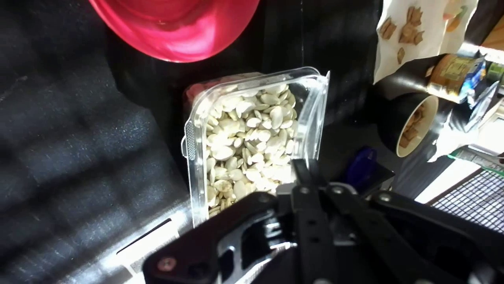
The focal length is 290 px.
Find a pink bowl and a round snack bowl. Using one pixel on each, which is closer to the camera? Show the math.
Pink bowl: pixel (181, 30), depth ~ 22.2 cm
Round snack bowl: pixel (399, 109), depth ~ 46.6 cm
Depths: 22.2 < 46.6
Answer: pink bowl
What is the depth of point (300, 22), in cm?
30.7
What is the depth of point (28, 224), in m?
0.230
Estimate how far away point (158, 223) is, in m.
0.314
